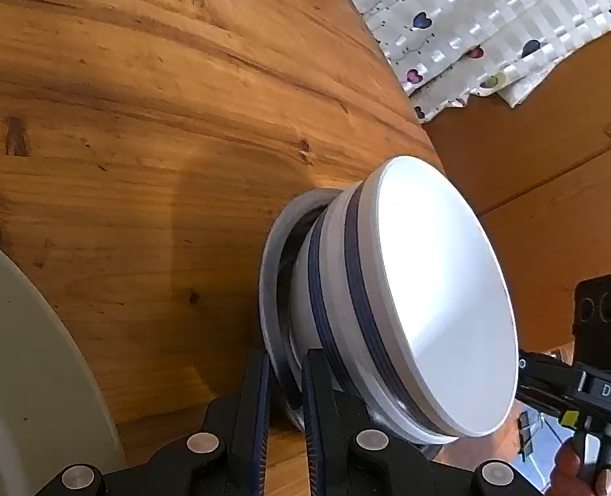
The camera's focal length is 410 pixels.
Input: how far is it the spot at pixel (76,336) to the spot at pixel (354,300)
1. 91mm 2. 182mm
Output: 1
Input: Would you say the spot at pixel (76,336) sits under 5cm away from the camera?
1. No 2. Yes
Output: 1
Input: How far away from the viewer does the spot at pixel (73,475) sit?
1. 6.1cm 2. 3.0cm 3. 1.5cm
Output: 1
